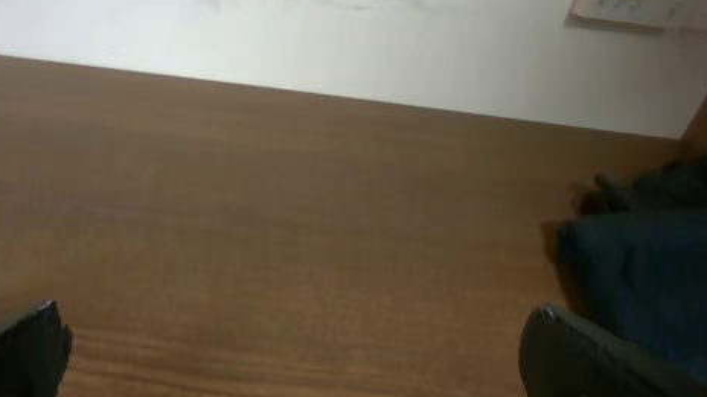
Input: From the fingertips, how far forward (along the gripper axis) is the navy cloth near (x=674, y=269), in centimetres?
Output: 21.8 centimetres
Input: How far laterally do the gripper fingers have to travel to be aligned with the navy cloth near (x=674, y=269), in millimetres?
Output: 278 millimetres to the right
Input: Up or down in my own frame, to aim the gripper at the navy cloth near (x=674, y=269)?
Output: down
